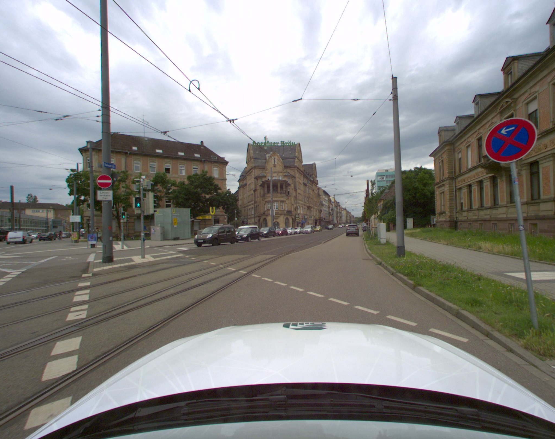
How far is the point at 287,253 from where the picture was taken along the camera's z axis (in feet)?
48.4

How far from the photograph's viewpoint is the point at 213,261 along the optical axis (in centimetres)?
1181

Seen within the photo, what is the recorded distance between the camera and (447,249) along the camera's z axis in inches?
494

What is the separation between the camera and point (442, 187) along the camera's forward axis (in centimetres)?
3309

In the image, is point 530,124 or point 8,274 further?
point 8,274

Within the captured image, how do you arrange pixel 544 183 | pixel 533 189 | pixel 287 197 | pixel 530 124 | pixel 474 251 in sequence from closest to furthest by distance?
pixel 530 124 → pixel 474 251 → pixel 544 183 → pixel 533 189 → pixel 287 197

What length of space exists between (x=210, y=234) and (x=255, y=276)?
14933mm

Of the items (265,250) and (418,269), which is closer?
(418,269)

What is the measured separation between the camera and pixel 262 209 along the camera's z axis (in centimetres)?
6880

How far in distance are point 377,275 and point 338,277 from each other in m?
1.23

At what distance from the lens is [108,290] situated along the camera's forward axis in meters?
6.85

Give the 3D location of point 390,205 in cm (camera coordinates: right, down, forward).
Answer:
(2287, -279, 5168)

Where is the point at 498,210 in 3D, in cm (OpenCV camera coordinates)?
(1878, -74, 2098)

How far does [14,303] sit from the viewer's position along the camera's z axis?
241 inches

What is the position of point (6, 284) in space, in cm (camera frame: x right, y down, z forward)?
(-774, 185, 831)

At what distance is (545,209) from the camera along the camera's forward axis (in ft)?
49.7

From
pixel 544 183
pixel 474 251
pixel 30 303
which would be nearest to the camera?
pixel 30 303

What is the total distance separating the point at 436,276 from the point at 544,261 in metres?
4.78

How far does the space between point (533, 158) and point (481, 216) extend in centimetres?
881

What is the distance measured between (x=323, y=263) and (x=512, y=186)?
1931cm

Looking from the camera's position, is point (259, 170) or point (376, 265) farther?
point (259, 170)

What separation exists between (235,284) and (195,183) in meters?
41.3

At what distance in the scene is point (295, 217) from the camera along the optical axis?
74404mm
